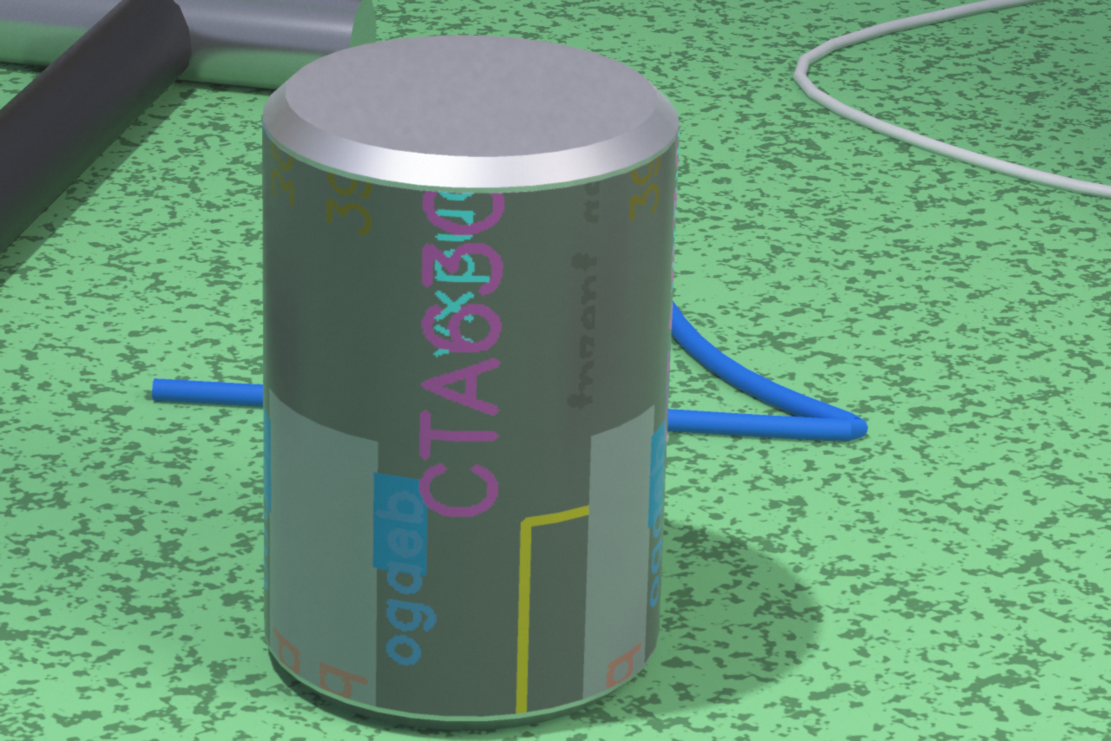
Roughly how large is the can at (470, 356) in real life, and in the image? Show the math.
Real span: about 12.7 cm
Edge pixels: (470, 36), (470, 730)
Span in pixels = 730 - 36 = 694 px
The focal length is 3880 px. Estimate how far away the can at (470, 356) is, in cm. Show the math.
Distance from the camera = focal length * real span / span in pixels = 3880 * 12.7 / 694 = 71.0 cm
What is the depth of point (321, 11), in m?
1.005
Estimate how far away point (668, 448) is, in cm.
81.7
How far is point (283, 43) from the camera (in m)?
1.005
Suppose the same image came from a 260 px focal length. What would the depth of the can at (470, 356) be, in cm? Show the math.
Distance from the camera = focal length * real span / span in pixels = 260 * 12.7 / 694 = 4.8 cm
